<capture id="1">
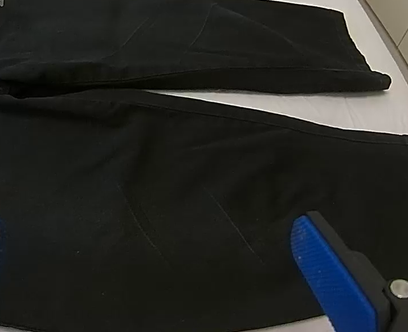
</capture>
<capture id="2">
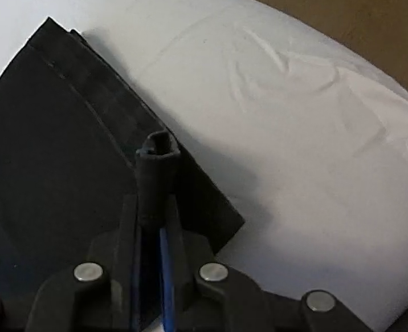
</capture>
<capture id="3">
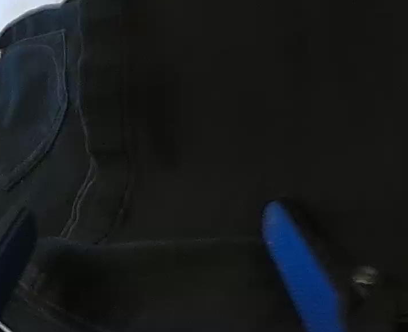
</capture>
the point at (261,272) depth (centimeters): 10.7
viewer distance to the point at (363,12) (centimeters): 10.0
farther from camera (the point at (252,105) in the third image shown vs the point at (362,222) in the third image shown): point at (252,105) in the third image shown
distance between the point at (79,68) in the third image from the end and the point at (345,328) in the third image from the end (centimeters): 32.9
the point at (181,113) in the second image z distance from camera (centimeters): 18.8
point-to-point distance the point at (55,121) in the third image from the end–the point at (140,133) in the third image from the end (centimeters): 7.9
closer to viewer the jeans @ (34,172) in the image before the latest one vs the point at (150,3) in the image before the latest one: jeans @ (34,172) in the image before the latest one
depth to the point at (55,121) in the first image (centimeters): 29.9
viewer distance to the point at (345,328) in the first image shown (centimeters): 8.1
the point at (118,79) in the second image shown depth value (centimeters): 18.1
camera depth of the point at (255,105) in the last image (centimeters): 12.2
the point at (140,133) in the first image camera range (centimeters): 30.9
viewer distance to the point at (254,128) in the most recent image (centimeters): 12.1
